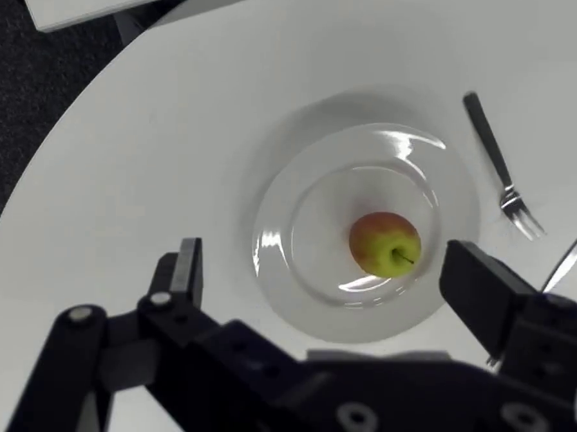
Q1. How broad is the apple at (384, 245), in mm? Leave out the unit.
A1. 67

Q2. How far away does the apple at (384, 245) sit from the point where this was shot, in mm? Leave out the unit.
A2. 422

